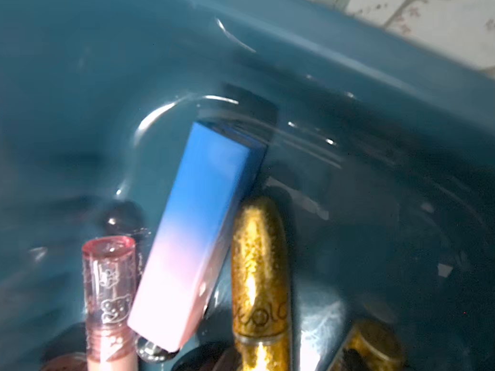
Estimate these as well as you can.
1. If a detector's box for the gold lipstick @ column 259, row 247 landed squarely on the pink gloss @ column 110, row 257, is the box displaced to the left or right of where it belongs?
left
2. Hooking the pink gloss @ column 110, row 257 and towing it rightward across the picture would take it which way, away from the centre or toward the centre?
toward the centre
